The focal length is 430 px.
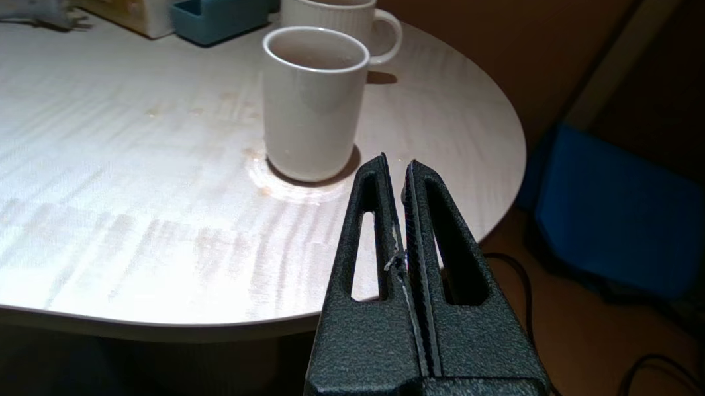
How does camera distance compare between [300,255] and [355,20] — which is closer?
[300,255]

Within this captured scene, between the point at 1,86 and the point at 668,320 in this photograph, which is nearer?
the point at 1,86

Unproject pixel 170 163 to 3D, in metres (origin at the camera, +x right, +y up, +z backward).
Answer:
(-0.146, 0.028, -0.344)

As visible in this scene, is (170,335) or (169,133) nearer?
(170,335)

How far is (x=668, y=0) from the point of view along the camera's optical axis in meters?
0.622

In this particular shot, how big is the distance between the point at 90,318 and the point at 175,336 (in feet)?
0.152

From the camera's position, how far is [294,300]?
263mm

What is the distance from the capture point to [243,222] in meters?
0.307

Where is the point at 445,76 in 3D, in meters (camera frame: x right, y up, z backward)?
(0.115, 0.152, -0.519)

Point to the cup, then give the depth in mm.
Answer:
(313, 105), 276 mm

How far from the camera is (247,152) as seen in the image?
14.42 inches

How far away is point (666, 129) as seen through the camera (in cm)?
72.5

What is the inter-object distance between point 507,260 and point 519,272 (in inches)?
1.10

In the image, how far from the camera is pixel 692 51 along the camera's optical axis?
634 mm

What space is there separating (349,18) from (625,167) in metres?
0.607

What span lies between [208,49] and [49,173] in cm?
24.0

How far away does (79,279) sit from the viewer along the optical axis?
0.258 meters

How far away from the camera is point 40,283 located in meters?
0.253
